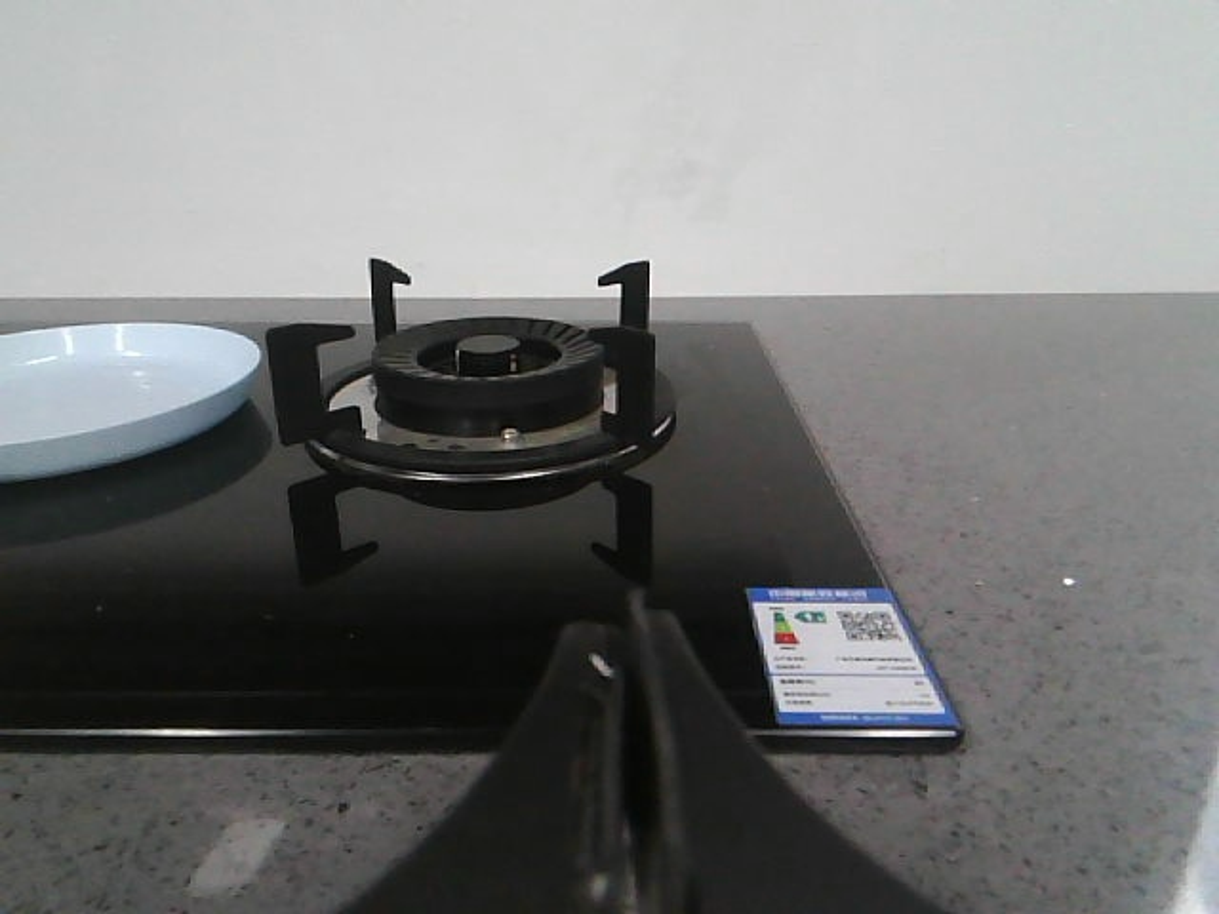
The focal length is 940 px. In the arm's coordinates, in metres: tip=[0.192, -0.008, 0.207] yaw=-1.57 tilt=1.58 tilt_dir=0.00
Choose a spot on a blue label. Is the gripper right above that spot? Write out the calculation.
Blue label: pixel (852, 657)
Where the gripper would land: below the image
Offset right in the image ≈ 0.063 m
Offset up in the image ≈ 0.129 m
Image right, in the arm's axes = (cos(yaw), sin(yaw)) = (cos(-1.57), sin(-1.57)) = (0.001, -1.000)
Image up, in the arm's axes = (-sin(yaw), cos(yaw)) = (1.000, 0.001)
Move = offset right · image right + offset up · image up = 0.063 · (0.001, -1.000) + 0.129 · (1.000, 0.001) = (0.129, -0.063) m
Target = tip + move = (0.192, -0.008) + (0.129, -0.063) = (0.321, -0.071) m
Length of the move = √(0.129² + (-0.063)²) = 0.144 m
Lined up (within 0.02 m)? 0.144 ≥ 0.02, so no
